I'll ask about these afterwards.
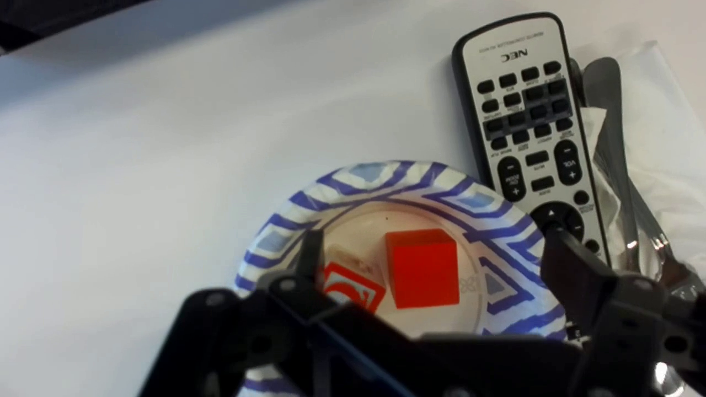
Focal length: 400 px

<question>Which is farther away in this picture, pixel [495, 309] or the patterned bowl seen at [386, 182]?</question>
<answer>pixel [495, 309]</answer>
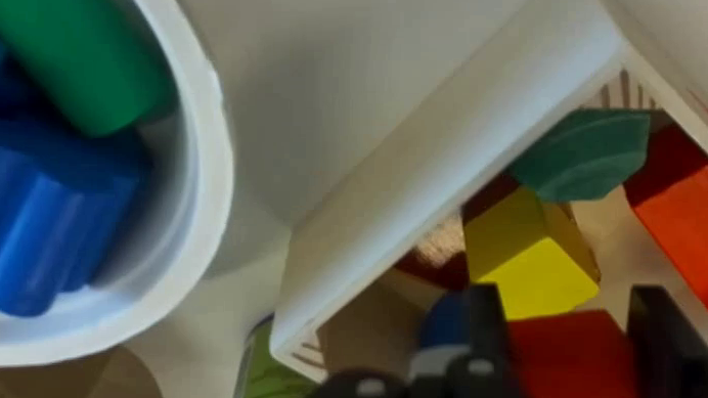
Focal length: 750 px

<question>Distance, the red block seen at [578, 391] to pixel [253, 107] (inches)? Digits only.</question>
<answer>5.4</answer>
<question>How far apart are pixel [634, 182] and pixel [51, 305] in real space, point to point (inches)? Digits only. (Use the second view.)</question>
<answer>6.4</answer>
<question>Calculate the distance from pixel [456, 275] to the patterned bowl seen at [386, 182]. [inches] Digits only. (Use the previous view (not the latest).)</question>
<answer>2.4</answer>
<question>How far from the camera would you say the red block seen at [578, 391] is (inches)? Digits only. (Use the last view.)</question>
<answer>5.8</answer>
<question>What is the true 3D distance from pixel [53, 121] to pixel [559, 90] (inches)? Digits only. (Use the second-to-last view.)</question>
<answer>9.3</answer>
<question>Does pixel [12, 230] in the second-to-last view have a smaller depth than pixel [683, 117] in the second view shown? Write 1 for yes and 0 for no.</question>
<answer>0</answer>
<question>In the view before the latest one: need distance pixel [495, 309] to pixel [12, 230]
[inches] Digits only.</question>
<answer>9.5</answer>
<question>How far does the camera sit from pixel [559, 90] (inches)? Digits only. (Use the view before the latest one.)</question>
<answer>7.4</answer>
